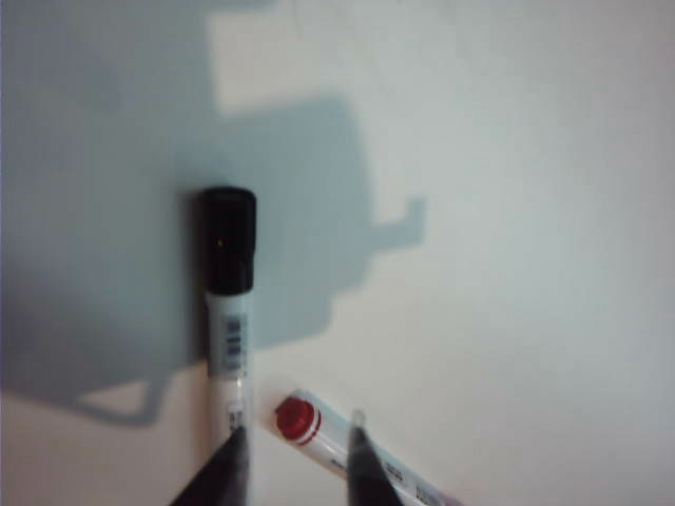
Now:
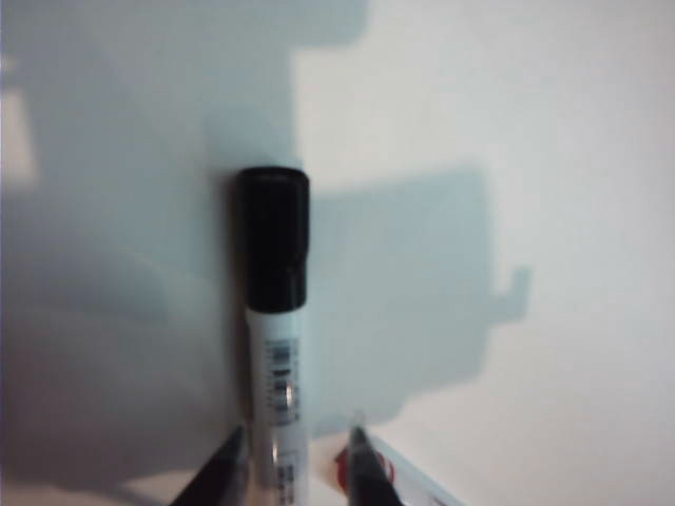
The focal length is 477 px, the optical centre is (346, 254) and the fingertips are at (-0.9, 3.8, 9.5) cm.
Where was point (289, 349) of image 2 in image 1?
[240, 322]
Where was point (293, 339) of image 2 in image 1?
[243, 314]
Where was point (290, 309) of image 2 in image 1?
[240, 292]
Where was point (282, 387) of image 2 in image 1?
[233, 352]
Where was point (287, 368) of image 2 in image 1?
[238, 336]
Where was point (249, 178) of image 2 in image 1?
[209, 197]
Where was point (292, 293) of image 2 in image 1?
[242, 281]
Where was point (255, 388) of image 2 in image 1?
[212, 352]
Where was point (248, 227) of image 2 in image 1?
[209, 233]
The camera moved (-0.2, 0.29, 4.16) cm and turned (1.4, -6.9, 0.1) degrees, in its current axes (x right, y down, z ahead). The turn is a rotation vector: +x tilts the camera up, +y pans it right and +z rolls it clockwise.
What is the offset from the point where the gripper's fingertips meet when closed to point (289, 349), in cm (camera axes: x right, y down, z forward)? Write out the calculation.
Match in image 1: (240, 322)
Lens distortion: small
With the camera's turn undone = (240, 322) rotated by (-1.4, 6.9, -0.1) degrees = (299, 333)
Shift in y = 333 - 349 = -16 px
Pixels from centre = 333 - 254 = 79 px
Depth = (focal length * move down - pixels from centre * move ahead) / shift = (477 * 0.29 - 79 * 4.16) / (-16) = (138.33 - 328.64) / (-16) = -190.31 / (-16) = 11.9 cm
Right of the camera = (x - centre x) * depth / focal length = (289 - 346) * 11.9 / 477 = -1.4 cm
Down from the camera = (y - centre y) * depth / focal length = (349 - 254) * 11.9 / 477 = 2.4 cm
From the fingertips = (right, down, depth) - fingertips = (-1.4, 2.4, 11.9) - (-0.9, 3.8, 9.5) = (-0.5, -1.4, 2.4) cm
Between the fingers? no
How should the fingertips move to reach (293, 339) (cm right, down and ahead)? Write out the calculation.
Match in image 1: (243, 314)
Lens distortion: small, but there's too little parallax to triangulate reliably
Estimated depth ~ 11.4 cm
Right of the camera = (x - centre x) * depth / focal length = (293 - 346) * 11.4 / 477 = -1.3 cm
Down from the camera = (y - centre y) * depth / focal length = (339 - 254) * 11.4 / 477 = 2.0 cm
From the fingertips = (right, down, depth) - fingertips = (-1.3, 2.0, 11.4) - (-0.9, 3.8, 9.5) = (-0.4, -1.8, 1.9) cm
Between the fingers? no
